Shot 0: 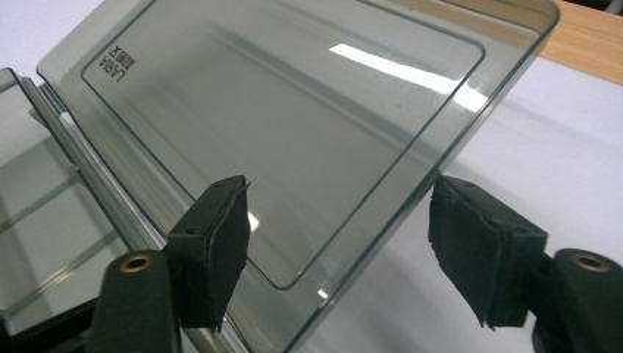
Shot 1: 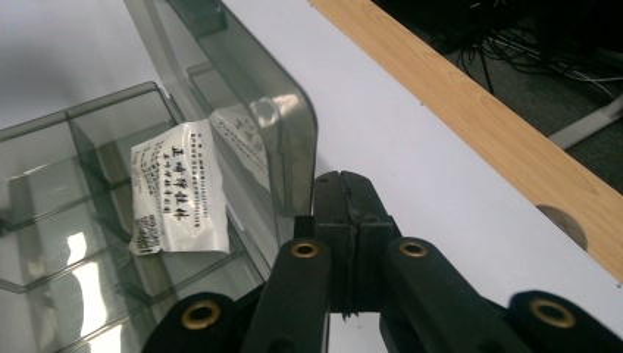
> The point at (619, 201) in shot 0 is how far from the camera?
The camera depth at the point at (619, 201) in shot 0 is 128 mm.
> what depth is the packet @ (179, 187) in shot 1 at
Looking through the camera, the packet @ (179, 187) in shot 1 is about 192 mm away.
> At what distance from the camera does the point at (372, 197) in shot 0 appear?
The camera depth at the point at (372, 197) in shot 0 is 141 mm.
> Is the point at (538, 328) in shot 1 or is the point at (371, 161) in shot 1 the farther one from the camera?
Between the point at (538, 328) in shot 1 and the point at (371, 161) in shot 1, the one lying at greater depth is the point at (371, 161) in shot 1.
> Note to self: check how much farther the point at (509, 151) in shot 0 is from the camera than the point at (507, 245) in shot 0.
The front-to-back separation from the point at (507, 245) in shot 0 back to the point at (509, 151) in shot 0 is 82 mm.
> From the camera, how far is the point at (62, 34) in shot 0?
The point at (62, 34) in shot 0 is at a depth of 260 mm.
